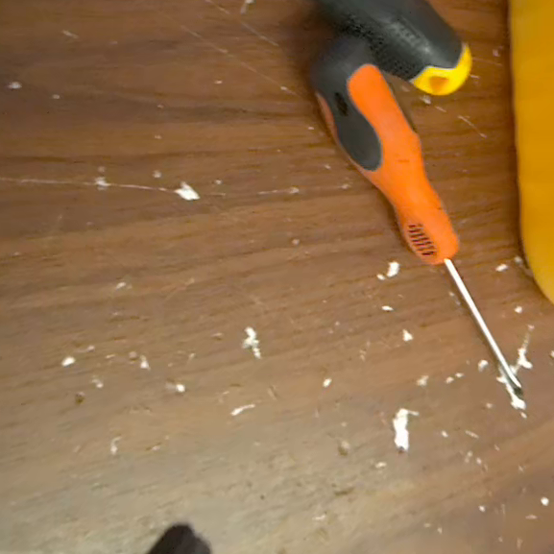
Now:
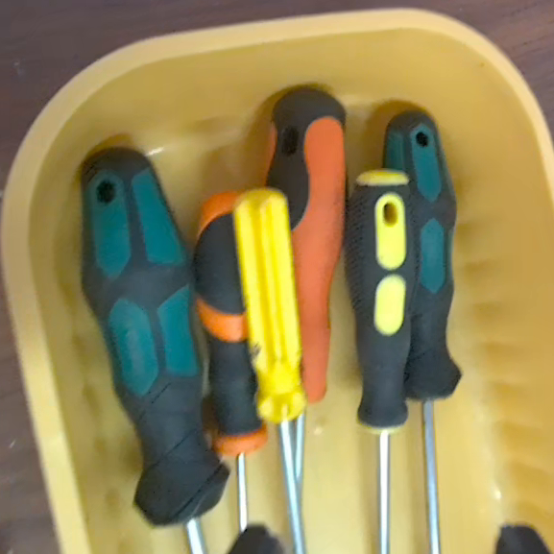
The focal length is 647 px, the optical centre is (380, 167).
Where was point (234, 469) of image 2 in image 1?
out of view
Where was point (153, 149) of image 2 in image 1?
out of view
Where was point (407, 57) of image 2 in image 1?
out of view
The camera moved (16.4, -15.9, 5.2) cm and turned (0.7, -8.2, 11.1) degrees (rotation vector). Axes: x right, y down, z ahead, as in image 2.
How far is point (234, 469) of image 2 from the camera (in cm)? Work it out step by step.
Match in image 1: out of view, so can't triangulate
Depth by eye ≈ 22.3 cm
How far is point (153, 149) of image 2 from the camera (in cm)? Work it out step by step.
Match in image 1: out of view, so can't triangulate
Depth by eye ≈ 22.2 cm
